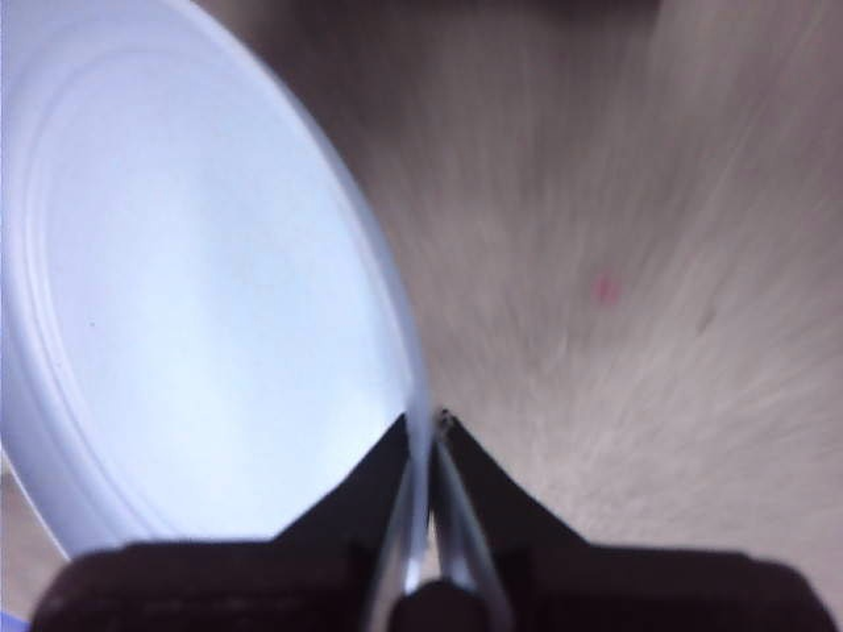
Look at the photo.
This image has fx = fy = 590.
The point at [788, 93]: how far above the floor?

0.0 centimetres

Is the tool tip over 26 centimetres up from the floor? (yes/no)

no

